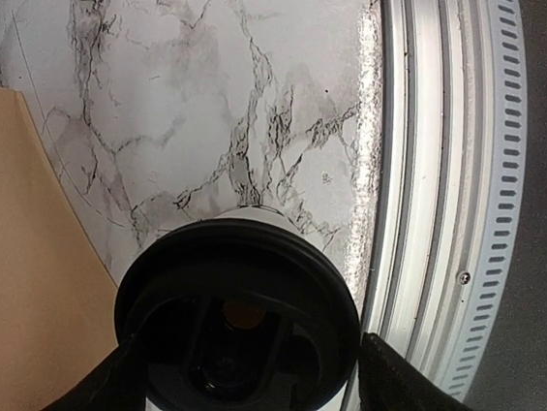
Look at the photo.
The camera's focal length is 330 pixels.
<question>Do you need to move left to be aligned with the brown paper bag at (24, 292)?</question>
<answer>Yes.</answer>
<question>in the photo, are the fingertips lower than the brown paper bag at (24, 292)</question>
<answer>Yes.</answer>
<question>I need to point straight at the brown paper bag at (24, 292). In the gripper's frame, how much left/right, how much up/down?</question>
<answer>12.0 cm to the left, 2.2 cm down.</answer>
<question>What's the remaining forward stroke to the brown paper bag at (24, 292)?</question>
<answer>4.0 cm.</answer>
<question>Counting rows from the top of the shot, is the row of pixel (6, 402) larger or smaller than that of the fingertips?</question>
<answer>Larger.</answer>
